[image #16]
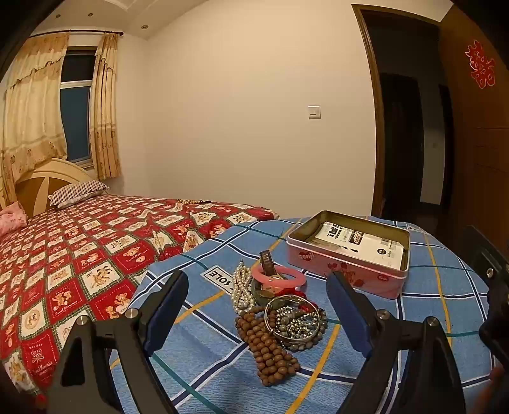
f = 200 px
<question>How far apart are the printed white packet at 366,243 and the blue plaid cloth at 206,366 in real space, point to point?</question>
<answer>13.6 inches</answer>
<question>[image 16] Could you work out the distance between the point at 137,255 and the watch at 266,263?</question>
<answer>10.7 inches</answer>
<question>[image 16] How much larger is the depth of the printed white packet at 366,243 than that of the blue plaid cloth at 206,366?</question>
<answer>8.1 inches</answer>
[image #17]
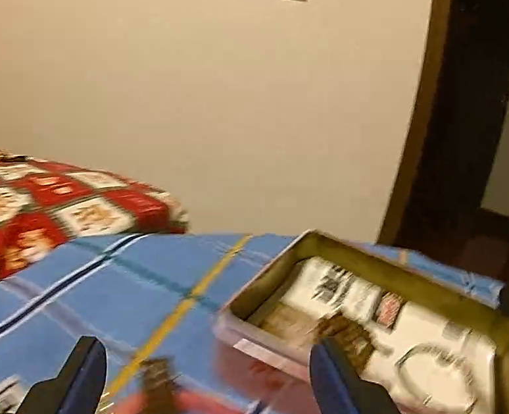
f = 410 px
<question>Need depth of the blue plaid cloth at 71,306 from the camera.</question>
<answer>9.6 inches</answer>
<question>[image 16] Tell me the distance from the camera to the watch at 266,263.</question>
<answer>10.7 inches</answer>
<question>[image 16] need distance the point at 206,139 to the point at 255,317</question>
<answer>67.0 inches</answer>
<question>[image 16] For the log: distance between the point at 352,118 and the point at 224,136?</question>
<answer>40.3 inches</answer>
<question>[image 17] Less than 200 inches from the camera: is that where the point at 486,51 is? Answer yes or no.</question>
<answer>Yes</answer>
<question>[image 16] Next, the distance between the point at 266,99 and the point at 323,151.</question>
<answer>23.2 inches</answer>
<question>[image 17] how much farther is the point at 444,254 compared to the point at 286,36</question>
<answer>40.7 inches</answer>
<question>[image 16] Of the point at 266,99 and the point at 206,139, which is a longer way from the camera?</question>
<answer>The point at 206,139</answer>
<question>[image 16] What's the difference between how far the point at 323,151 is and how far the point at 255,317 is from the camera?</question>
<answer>42.1 inches</answer>
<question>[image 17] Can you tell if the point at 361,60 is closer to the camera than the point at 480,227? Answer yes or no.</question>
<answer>Yes</answer>
